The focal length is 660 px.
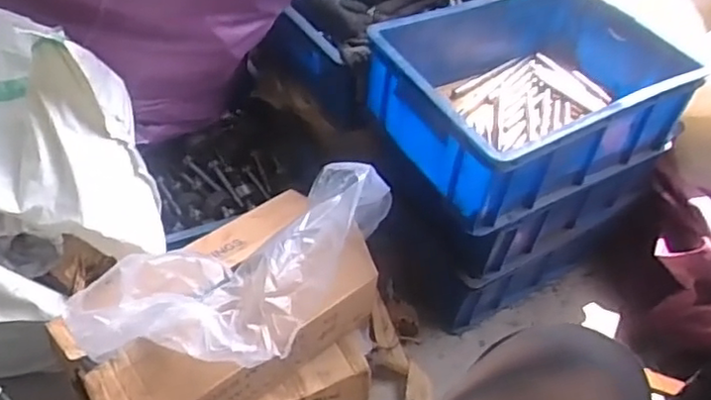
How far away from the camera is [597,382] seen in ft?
1.45

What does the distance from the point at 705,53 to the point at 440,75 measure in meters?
0.42

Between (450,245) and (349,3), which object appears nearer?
(450,245)

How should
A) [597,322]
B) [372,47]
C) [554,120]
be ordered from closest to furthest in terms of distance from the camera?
[372,47] → [554,120] → [597,322]

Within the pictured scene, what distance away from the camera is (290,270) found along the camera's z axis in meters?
0.73

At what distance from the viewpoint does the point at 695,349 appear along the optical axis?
989mm

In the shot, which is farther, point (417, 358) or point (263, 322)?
point (417, 358)

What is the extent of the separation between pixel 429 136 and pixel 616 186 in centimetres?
37.2

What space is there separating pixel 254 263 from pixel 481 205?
0.29 metres

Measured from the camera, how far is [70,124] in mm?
730

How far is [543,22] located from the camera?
42.98 inches

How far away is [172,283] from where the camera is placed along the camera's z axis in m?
0.72

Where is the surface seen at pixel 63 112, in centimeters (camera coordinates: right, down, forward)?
(-32.1, -9.6, 72.1)

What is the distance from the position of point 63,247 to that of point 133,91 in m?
0.25

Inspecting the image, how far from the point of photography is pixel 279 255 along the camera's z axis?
0.73m

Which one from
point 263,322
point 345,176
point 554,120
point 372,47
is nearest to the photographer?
point 263,322

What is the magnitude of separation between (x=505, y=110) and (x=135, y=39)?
21.57 inches

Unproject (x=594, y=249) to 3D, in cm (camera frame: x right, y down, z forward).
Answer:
(41.6, 8.6, 114.7)

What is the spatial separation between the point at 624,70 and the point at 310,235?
58.5cm

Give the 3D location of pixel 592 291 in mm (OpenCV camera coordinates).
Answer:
(415, 161, 1154)

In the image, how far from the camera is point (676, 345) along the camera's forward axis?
1.03 meters

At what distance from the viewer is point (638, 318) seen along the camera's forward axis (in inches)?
43.59

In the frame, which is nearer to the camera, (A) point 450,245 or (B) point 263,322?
(B) point 263,322
